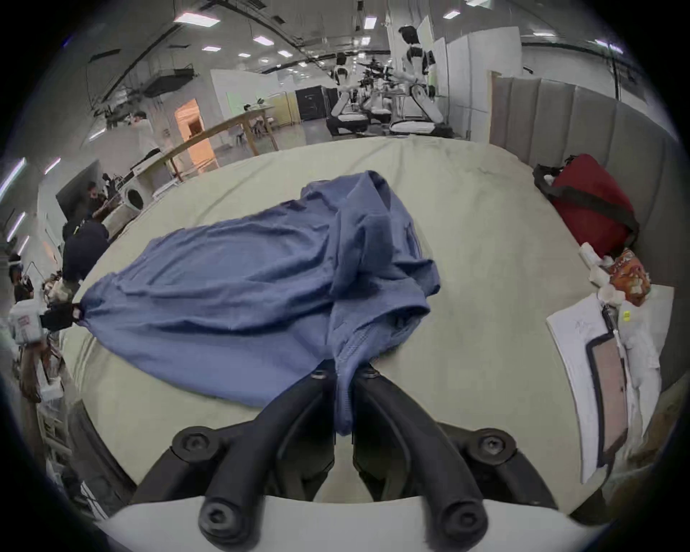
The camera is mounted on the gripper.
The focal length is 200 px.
How far off is the point at 214,406 from whoever took this picture in mm?
140 mm
If you measured from the camera, would the point at 202,320 or the point at 450,359 be closer?
the point at 450,359
What's the distance to the point at 499,200 from the camera position in mm?
309 mm
whats closer to the camera the point at 262,157 or the point at 179,369
the point at 179,369
Estimate how far the point at 450,359 lies from the point at 202,320 in the physical scene. (in mm)
253 mm
distance camera the point at 267,123
(in mm)
1716 mm
How far is the point at 262,157 away from the point at 499,200 in mm?
926 mm
